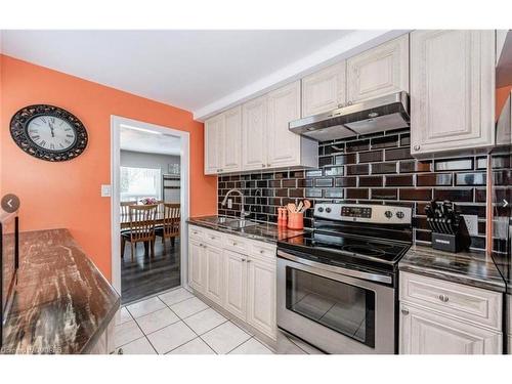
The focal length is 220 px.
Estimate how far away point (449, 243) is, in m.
1.275
